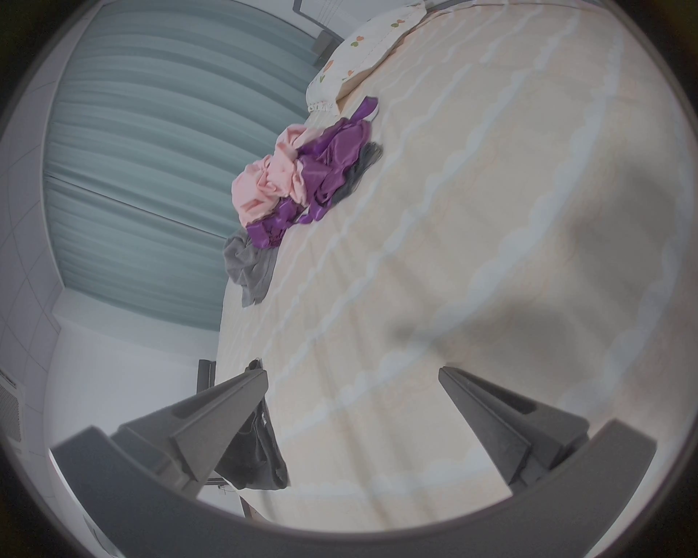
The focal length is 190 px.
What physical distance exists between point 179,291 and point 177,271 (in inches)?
12.53

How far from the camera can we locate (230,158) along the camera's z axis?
1075 mm

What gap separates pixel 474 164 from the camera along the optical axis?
105 mm

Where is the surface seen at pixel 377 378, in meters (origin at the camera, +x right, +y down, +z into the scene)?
(0.021, 0.072, 0.126)

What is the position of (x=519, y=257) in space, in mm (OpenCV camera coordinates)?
(89, -11, 77)

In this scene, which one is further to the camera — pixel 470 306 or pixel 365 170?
pixel 365 170

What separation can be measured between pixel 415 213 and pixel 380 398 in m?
0.14

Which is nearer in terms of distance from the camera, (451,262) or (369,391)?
(451,262)

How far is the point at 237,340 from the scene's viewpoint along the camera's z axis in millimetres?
556

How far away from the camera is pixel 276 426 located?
0.22 metres

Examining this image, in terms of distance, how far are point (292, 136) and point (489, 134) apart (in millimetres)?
355

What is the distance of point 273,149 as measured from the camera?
1.14 m

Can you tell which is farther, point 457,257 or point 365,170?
point 365,170

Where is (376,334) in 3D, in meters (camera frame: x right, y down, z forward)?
(0.021, 0.041, 0.139)

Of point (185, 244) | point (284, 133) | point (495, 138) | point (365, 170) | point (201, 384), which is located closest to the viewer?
point (495, 138)

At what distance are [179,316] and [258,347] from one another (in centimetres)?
260.4

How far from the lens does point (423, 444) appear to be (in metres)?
0.09

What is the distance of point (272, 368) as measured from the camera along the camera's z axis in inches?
10.73

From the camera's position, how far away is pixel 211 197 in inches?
47.67

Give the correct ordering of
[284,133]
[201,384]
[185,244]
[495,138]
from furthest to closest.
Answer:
[201,384] > [185,244] > [284,133] > [495,138]

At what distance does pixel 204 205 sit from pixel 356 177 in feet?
5.31

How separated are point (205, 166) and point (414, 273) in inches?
64.67

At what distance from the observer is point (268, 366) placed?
29.1cm
